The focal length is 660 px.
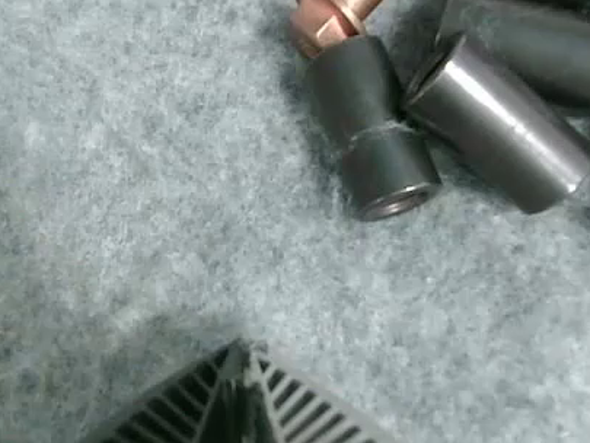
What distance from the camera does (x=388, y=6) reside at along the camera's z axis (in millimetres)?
147

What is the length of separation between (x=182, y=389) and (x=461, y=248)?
6.3 cm

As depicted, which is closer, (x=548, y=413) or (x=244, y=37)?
(x=548, y=413)

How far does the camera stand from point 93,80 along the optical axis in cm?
15.8

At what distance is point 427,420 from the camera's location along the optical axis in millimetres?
130

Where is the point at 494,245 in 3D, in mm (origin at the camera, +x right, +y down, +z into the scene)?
(40, 5, 135)

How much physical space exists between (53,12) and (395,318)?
111mm

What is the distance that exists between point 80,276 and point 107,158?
28 millimetres

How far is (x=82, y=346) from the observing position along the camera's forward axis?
0.147 meters

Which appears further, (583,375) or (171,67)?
(171,67)

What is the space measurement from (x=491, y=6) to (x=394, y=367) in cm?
7.3

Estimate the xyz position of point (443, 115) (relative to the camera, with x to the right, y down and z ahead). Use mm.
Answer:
(28, -20, 125)

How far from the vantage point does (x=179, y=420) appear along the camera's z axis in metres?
0.105

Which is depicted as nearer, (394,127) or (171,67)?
(394,127)

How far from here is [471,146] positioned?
12.6cm

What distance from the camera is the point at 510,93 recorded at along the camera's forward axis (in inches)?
4.76

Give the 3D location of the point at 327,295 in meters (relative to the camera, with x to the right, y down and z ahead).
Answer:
(0.007, 0.016, 0.139)

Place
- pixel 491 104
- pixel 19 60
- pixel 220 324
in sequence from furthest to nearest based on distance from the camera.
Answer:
pixel 19 60, pixel 220 324, pixel 491 104

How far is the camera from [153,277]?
0.146m

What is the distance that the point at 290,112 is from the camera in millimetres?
147

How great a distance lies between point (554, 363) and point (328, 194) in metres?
0.056

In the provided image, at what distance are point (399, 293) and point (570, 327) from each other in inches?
1.30

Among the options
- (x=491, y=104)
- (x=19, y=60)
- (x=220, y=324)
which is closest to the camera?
(x=491, y=104)
